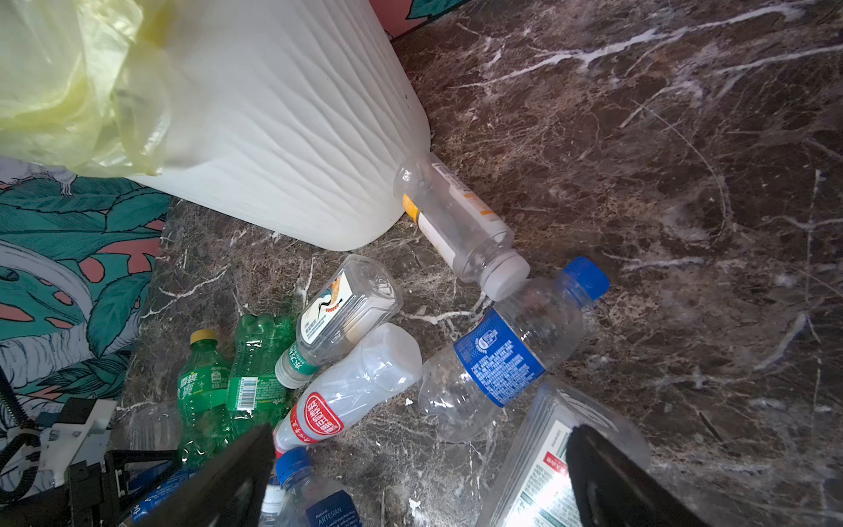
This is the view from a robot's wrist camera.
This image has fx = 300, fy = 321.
### In terms of distance to the camera, which is greater: the yellow label near (411, 207) or the blue label near (498, 361)? Answer in a sentence.
Between the yellow label near (411, 207) and the blue label near (498, 361), the more distant from the lens is the yellow label.

### please estimate depth for the large white-label bottle near (458, 222)
Answer in a sentence.
The distance from the camera to the large white-label bottle near (458, 222) comes out to 24.4 centimeters.

### So how long's the blue-capped bottle near (528, 333)? Answer in a sentence.
From one end to the other, the blue-capped bottle near (528, 333) is roughly 15.0 centimeters.

### Along the viewing direction, how far away is the blue-capped bottle near (528, 333)? Answer in a sentence.
In camera coordinates, the blue-capped bottle near (528, 333) has a depth of 19.7 centimeters.

### So how far is the blue label near (498, 361) from the yellow label near (411, 207)? Answer in a sentence.
The real-world distance between the blue label near (498, 361) and the yellow label near (411, 207) is approximately 15.2 centimeters.

